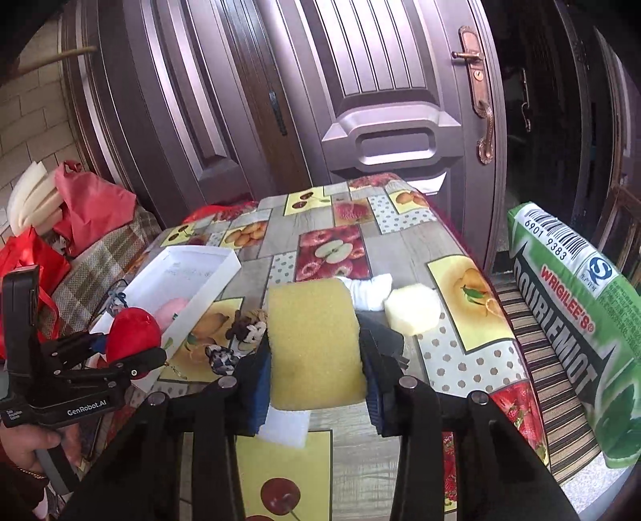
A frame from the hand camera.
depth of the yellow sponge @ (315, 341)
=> 11.8 cm
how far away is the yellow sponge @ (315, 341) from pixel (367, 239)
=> 31.4 cm
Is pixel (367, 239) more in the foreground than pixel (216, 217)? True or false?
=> true
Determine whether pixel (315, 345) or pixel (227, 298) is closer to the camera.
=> pixel (315, 345)
